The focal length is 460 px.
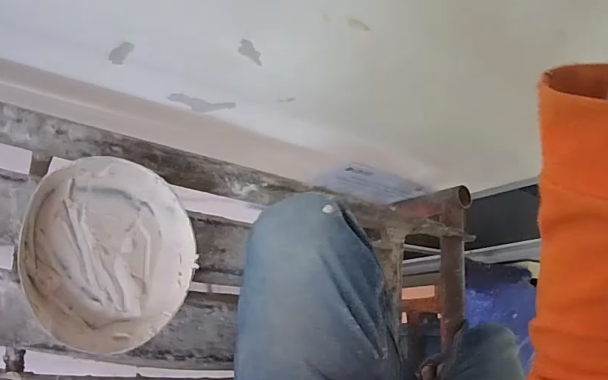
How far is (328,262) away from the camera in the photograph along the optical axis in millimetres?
422

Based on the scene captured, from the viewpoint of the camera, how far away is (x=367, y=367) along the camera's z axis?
40.7cm

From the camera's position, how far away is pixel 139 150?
47.9 cm

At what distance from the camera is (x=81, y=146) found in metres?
0.44

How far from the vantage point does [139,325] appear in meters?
0.42

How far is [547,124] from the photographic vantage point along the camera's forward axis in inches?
7.95

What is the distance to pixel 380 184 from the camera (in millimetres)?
908

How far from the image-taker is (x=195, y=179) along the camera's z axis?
20.32 inches

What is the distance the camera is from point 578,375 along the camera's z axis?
0.22 m
